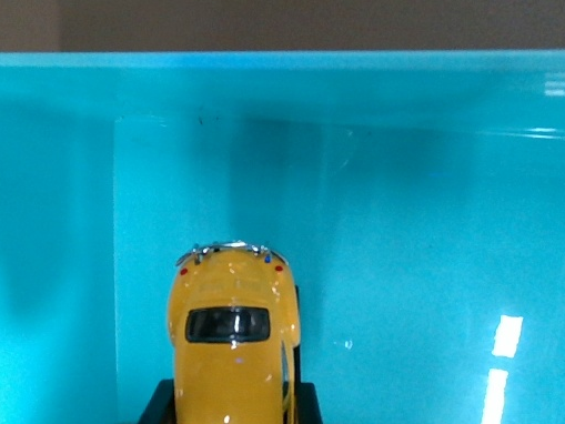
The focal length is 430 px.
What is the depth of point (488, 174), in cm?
18.5
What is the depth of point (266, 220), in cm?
22.8
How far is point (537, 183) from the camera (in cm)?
17.8
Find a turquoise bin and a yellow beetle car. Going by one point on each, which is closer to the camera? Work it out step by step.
Turquoise bin: pixel (443, 160), depth ≈ 19.0 cm
Yellow beetle car: pixel (232, 371), depth ≈ 13.5 cm
Depths: 13.5 < 19.0
Closer to the camera: yellow beetle car
